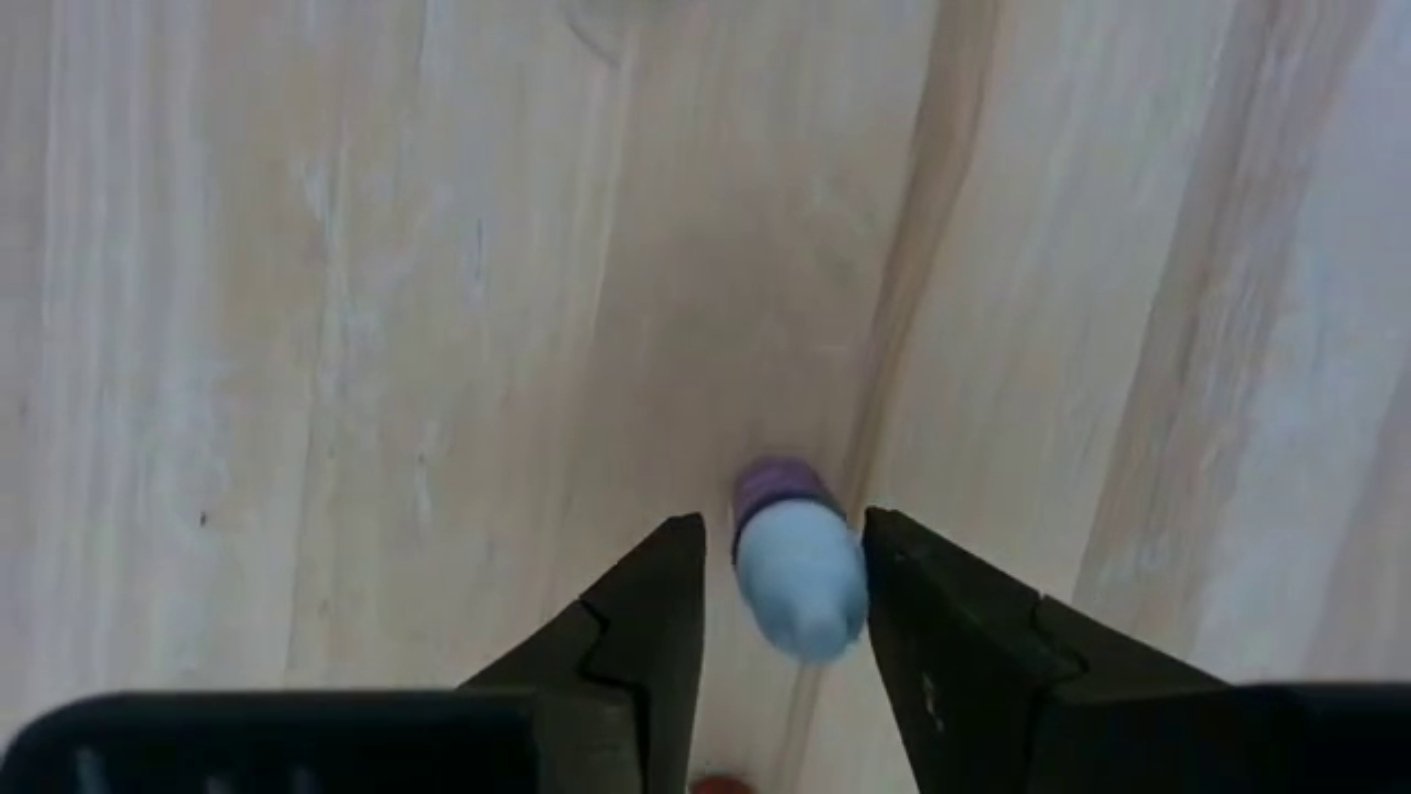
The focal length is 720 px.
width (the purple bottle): 17 mm.
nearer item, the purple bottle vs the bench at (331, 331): The purple bottle.
